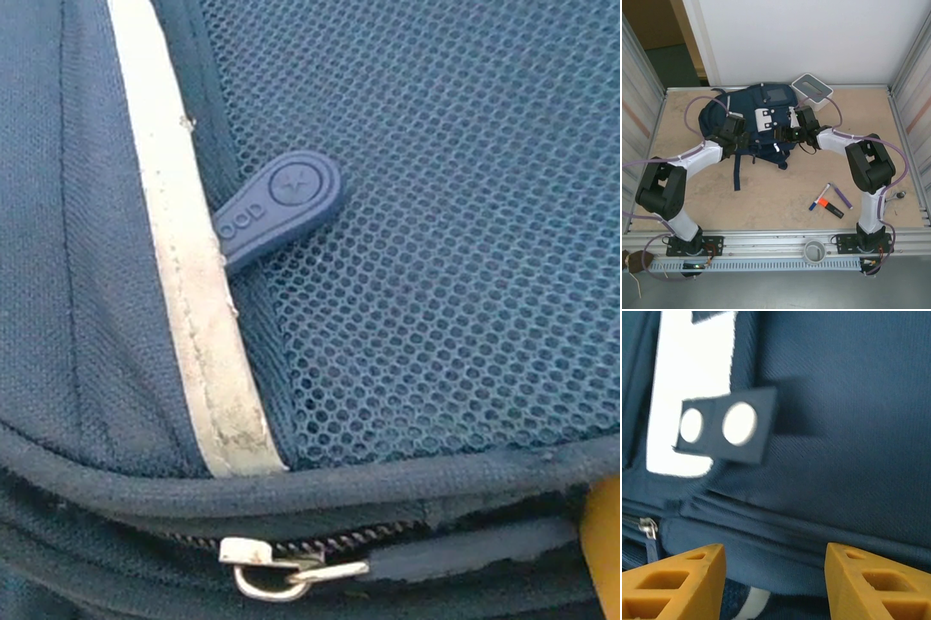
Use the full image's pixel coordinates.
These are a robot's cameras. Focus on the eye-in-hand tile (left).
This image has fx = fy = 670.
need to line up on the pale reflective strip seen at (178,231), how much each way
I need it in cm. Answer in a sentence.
The move is 1.3 cm left and 3.2 cm up.

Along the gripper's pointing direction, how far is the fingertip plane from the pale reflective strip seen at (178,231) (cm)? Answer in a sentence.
The pale reflective strip seen at (178,231) is 2.1 cm ahead.

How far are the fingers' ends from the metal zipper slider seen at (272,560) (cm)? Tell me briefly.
About 0.8 cm from the metal zipper slider seen at (272,560).

